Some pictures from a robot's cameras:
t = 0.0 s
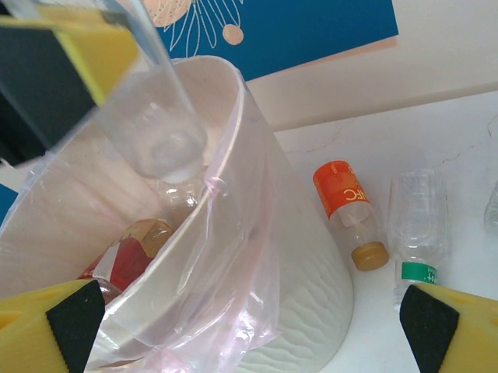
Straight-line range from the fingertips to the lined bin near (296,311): 174 millimetres.
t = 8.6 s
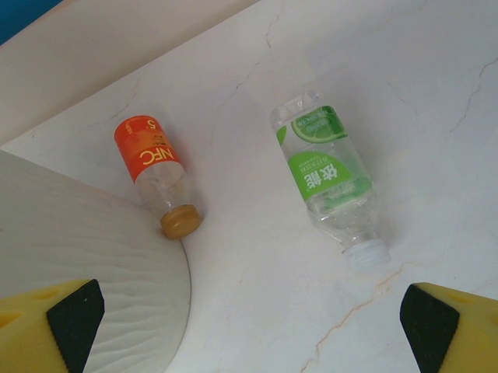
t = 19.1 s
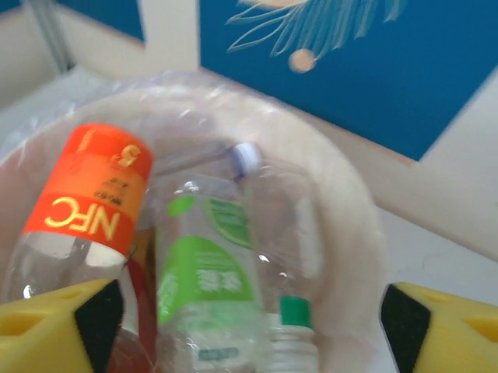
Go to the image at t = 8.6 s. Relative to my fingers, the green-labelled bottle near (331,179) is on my right.
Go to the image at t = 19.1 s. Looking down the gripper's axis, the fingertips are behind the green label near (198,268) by 69 millimetres.
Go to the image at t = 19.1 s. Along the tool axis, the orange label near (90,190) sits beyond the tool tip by 87 millimetres.
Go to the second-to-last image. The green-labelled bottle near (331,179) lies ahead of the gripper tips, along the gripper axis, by 152 millimetres.
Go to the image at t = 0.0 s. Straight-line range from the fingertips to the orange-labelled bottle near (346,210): 317 millimetres.
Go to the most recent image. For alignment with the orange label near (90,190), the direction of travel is left.
